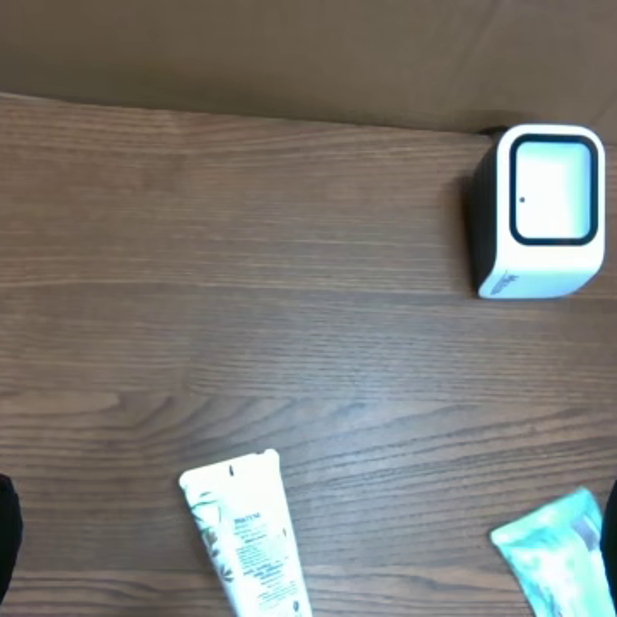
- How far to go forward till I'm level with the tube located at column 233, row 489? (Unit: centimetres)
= 21.8
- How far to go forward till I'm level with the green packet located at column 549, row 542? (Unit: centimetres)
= 22.8
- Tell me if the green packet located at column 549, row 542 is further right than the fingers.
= yes
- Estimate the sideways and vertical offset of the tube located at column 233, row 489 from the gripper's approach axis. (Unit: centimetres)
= left by 4.8; down by 20.6
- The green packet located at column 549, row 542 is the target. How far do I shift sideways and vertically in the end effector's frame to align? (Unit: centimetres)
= right by 18.5; down by 26.9
